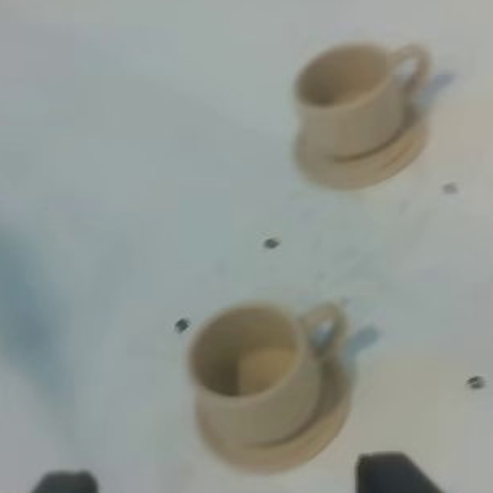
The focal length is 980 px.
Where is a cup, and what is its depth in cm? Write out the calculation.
Location: (352, 101)
Edges: (297, 102), (411, 102)
Size in the image = 411 - 297 = 114 px
True size: about 6.2 cm
Distance from the camera = focal length * true size / size in the image = 980 * 6.2 / 114 = 53.3 cm
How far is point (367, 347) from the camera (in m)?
0.464
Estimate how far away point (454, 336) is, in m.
0.451
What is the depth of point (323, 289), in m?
0.495
